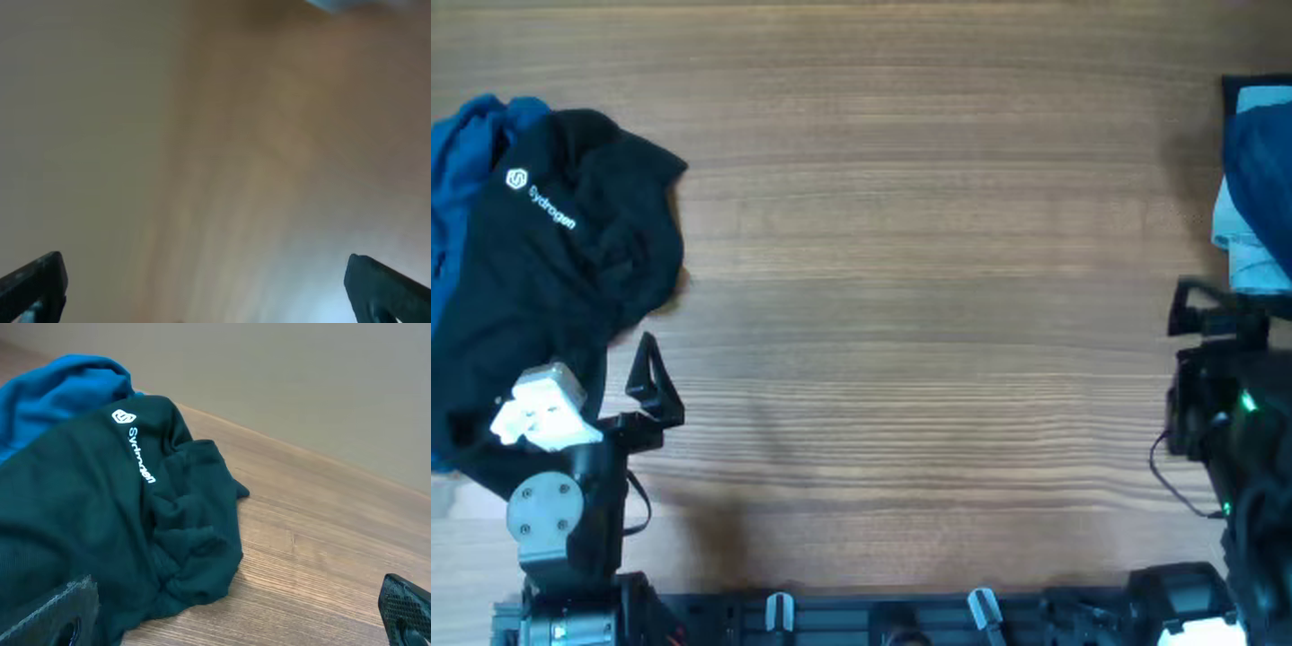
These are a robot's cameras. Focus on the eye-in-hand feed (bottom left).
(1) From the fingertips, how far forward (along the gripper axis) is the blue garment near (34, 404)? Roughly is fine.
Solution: 23 centimetres.
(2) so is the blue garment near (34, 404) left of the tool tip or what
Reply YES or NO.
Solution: YES.
